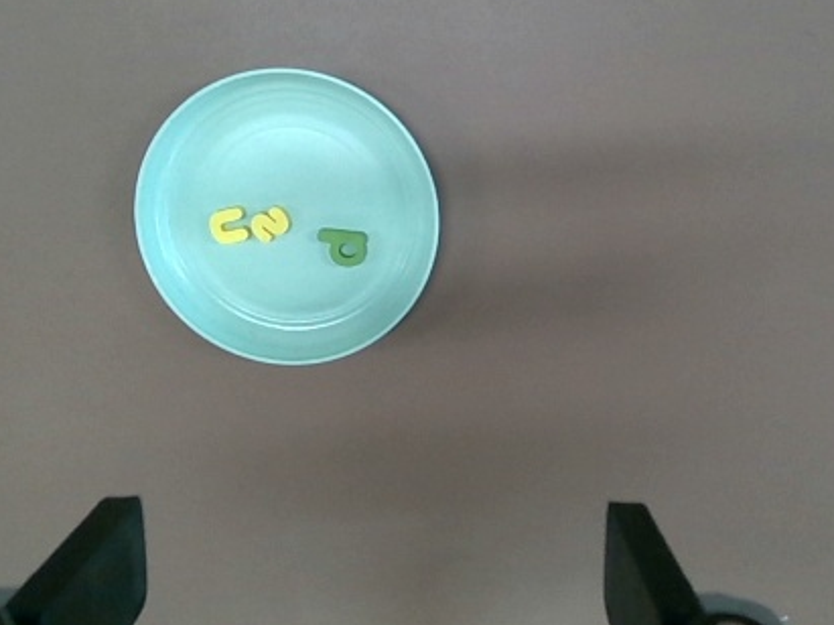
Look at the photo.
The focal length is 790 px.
By how much should the gripper move forward to bring its tips level with the blue plate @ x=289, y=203? Answer: 37.6 cm
Is the gripper more to the left than the blue plate is? True or false? Answer: false
To center the gripper's aim on the blue plate, which vertical direction in the camera picture? Answer: up
